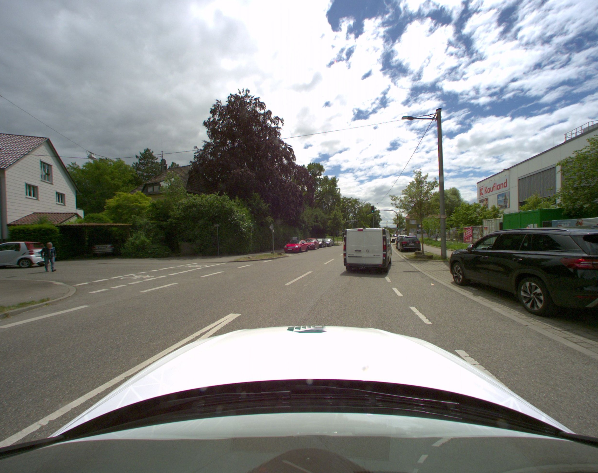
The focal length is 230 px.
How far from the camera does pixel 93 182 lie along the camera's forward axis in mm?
40854

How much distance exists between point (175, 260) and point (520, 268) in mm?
19441

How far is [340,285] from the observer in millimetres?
7402

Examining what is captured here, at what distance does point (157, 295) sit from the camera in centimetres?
708

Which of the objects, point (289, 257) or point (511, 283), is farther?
point (289, 257)

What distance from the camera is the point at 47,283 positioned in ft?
30.5

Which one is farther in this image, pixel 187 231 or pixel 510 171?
pixel 510 171

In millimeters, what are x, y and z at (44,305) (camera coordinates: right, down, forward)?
(-6787, 1817, 6362)

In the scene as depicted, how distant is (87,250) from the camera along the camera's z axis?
21.8m

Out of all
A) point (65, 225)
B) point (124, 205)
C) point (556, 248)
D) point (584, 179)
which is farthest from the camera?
point (124, 205)

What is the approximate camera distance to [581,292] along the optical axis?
359 cm

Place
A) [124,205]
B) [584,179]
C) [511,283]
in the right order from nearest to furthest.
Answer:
[511,283]
[584,179]
[124,205]

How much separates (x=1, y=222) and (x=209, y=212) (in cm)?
1610

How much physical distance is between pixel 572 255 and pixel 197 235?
21646 millimetres

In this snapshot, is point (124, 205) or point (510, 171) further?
point (510, 171)

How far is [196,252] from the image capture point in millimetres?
20662

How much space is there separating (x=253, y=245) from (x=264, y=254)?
7.90 ft

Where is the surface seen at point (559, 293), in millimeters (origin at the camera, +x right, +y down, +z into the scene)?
(4339, 936, 3811)

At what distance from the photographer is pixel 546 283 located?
13.3 feet

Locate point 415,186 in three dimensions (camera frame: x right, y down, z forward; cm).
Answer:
(838, -353, 1670)

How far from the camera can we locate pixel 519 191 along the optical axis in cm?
3409

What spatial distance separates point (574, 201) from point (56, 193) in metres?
45.9

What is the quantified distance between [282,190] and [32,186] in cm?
2425
